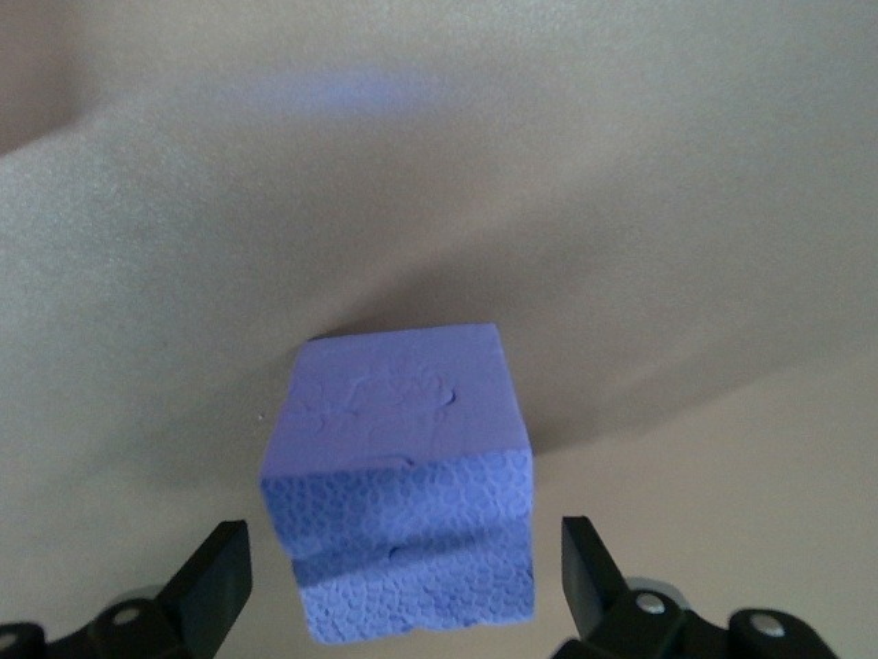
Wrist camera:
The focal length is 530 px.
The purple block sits 11.1 centimeters from the camera.
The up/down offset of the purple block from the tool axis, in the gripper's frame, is 3.7 centimeters up.
